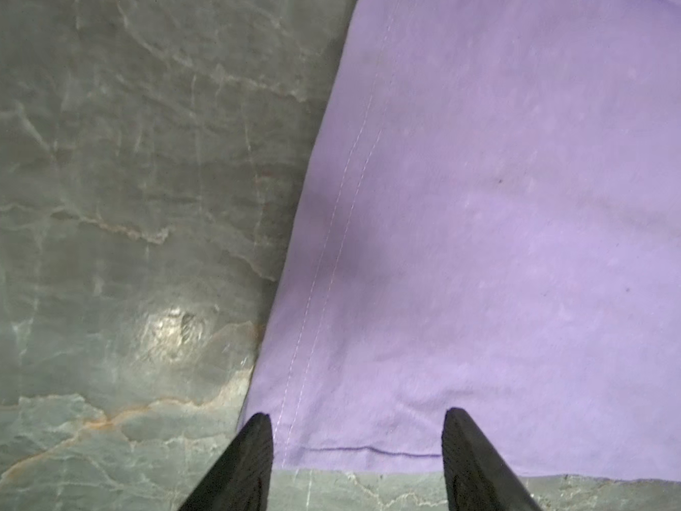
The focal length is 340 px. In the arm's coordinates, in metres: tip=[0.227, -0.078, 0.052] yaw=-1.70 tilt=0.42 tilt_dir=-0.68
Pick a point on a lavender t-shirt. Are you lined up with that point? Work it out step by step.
Lavender t-shirt: at (558, 215)
Going straight down, the gripper lands at: (329, 364)
Error right in the picture ≈ 0.099 m
Error up in the picture ≈ 0.055 m
Picture right, in the arm's axes = (cos(yaw), sin(yaw)) = (cos(-1.70), sin(-1.70)) = (-0.129, -0.992)
Picture up, in the arm's axes = (-sin(yaw), cos(yaw)) = (0.992, -0.129)
Move = error right × picture right + error up × picture up = 0.099 × (-0.129, -0.992) + 0.055 × (0.992, -0.129) = (0.042, -0.105) m
New position = tip + move = (0.227, -0.078) + (0.042, -0.105) = (0.269, -0.183) m
Length of the move = √(0.042² + (-0.105)²) = 0.113 m
Lined up (within 0.02 m)? 0.113 ≥ 0.02, so no
